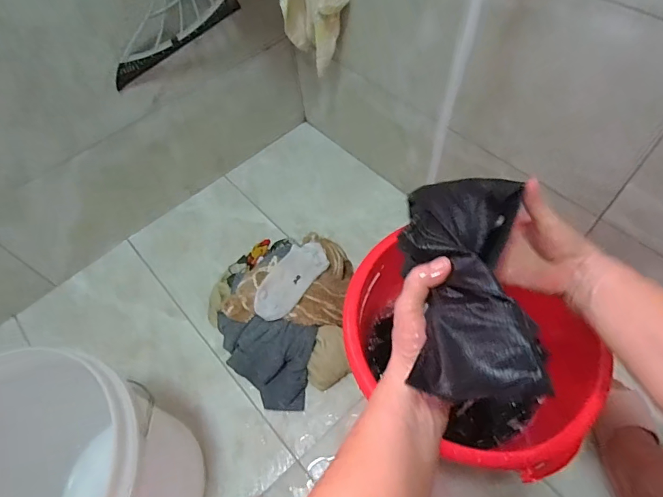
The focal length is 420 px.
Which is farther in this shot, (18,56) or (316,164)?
(316,164)

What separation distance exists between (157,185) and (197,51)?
35.5 cm

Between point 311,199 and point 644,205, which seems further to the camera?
point 311,199

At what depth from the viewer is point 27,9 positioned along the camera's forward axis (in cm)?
70.7

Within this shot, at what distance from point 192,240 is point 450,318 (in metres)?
0.90

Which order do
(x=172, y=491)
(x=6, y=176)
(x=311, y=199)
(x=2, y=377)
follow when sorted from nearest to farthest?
1. (x=2, y=377)
2. (x=172, y=491)
3. (x=6, y=176)
4. (x=311, y=199)

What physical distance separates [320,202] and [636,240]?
690 millimetres

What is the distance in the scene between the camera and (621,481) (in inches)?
27.12

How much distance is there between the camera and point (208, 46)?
0.95 metres

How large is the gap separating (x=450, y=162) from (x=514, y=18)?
0.967 feet

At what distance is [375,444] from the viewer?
0.32 m

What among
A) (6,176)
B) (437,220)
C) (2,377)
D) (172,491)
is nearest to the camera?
(437,220)

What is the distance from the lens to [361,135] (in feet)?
3.77

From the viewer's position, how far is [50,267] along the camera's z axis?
1058 mm

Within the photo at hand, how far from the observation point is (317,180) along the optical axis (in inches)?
45.74

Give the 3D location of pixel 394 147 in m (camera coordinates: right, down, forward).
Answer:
(0.154, -0.248, 1.040)

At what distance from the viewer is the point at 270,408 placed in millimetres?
848

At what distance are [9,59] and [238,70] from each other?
0.47 metres

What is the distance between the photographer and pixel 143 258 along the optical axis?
3.602 feet

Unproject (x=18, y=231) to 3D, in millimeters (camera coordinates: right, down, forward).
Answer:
(-708, -39, 957)

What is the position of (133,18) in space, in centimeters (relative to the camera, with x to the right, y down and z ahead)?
(-38.3, -44.4, 81.9)

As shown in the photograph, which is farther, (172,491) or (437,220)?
(172,491)

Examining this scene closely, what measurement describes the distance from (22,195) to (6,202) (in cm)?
3.3
